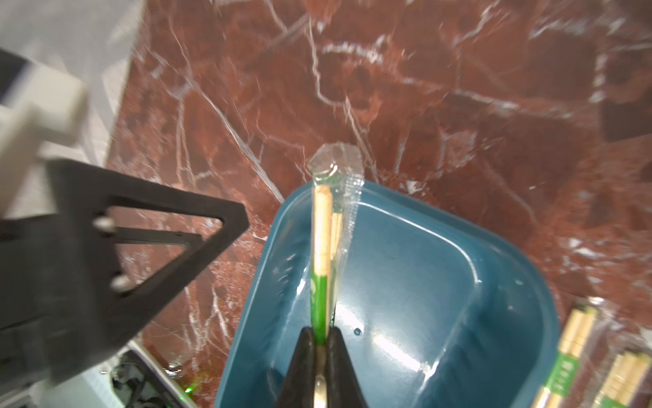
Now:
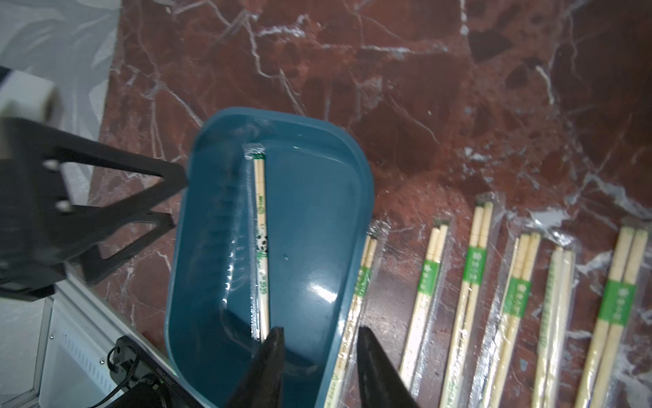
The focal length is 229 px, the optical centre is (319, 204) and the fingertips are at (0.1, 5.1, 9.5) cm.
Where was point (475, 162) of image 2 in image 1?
[581, 256]
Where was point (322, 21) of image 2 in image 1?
[408, 49]
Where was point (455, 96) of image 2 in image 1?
[570, 174]
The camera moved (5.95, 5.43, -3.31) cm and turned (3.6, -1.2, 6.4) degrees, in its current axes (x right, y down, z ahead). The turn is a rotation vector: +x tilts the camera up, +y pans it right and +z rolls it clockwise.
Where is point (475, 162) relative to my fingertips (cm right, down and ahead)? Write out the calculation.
Match in image 1: (581, 256)
Lens distortion: small
With the camera's turn undone = (581, 256) rotated by (-3.6, 1.2, -6.4) degrees = (601, 242)
Parallax in x = 601 - 475 = 126 px
Pixels from centre = 601 - 319 = 282 px
Depth = (focal length * move right - pixels from centre * move ahead) / parallax = (229 * 5.95 - 282 * (-3.31)) / 126 = (1362.55 - (-933.42)) / 126 = 2295.97 / 126 = 18.2 cm
Right of the camera = (x - centre x) * depth / focal length = (475 - 319) * 18.2 / 229 = 12.4 cm
Down from the camera = (y - centre y) * depth / focal length = (162 - 204) * 18.2 / 229 = -3.3 cm
Offset = (right, down, depth) - fingertips = (12.4, -3.3, 18.2) - (0.1, 5.1, 9.5) = (12.3, -8.4, 8.7) cm
Between the fingers? no
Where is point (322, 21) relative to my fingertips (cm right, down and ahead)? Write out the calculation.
Match in image 1: (408, 49)
Lens distortion: small
With the camera's turn undone = (408, 49) rotated by (-3.6, 1.2, -6.4) degrees = (393, 59)
Parallax in x = 393 - 322 = 71 px
Pixels from centre = 393 - 319 = 74 px
Depth = (focal length * move right - pixels from centre * move ahead) / parallax = (229 * 5.95 - 74 * (-3.31)) / 71 = (1362.55 - (-244.94)) / 71 = 1607.49 / 71 = 22.6 cm
Right of the camera ~ 0.3 cm
Down from the camera ~ -16.9 cm
Offset = (right, down, depth) - fingertips = (0.3, -16.9, 22.6) - (0.1, 5.1, 9.5) = (0.2, -22.0, 13.1) cm
Between the fingers? no
